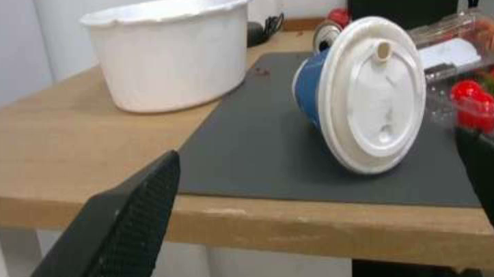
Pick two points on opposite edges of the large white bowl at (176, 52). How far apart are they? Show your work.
Real span ≈ 17.9 cm
Opposite edges: (101, 65), (246, 41)
Apparent span = √((246 − 101)² + (65 − 41)²) = 147 px
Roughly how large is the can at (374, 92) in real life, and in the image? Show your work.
Real span ≈ 8.7 cm
Opposite edges: (321, 131), (420, 60)
Apparent span = √((420 − 321)² + (131 − 60)²) = 122 px
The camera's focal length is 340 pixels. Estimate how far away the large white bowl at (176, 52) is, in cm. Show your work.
Depth = focal length × real span / apparent span = 340 × 17.9 / 147 = 41.4 cm
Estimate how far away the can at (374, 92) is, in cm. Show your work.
Depth = focal length × real span / apparent span = 340 × 8.7 / 122 = 24.2 cm
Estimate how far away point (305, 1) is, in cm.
79.0
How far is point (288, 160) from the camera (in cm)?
29.0
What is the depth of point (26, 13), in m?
0.896
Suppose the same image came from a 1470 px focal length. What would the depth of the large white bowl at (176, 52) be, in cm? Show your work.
Depth = focal length × real span / apparent span = 1470 × 17.9 / 147 = 179.0 cm
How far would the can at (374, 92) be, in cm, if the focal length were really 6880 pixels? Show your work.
Depth = focal length × real span / apparent span = 6880 × 8.7 / 122 = 490.6 cm
